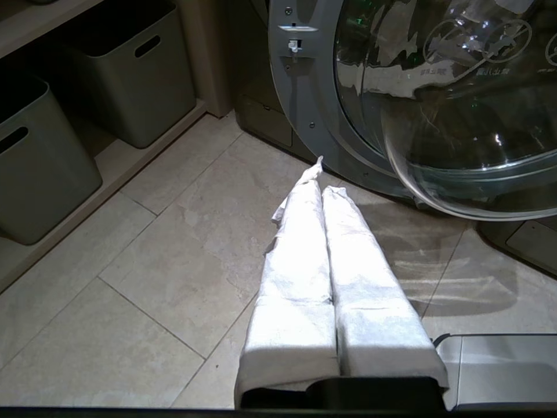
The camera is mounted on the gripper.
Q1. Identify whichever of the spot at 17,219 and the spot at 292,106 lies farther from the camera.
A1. The spot at 17,219.

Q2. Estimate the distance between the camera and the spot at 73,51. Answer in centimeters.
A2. About 85.5 cm.

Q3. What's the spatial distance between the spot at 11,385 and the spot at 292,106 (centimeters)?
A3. About 84.5 cm.

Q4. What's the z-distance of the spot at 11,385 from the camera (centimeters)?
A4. About 81.7 cm.

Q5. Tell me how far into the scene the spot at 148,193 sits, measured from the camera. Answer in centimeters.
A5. About 106.9 cm.

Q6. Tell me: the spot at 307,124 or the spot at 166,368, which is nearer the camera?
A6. The spot at 307,124.

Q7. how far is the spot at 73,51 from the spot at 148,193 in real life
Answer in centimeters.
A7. About 38.4 cm.

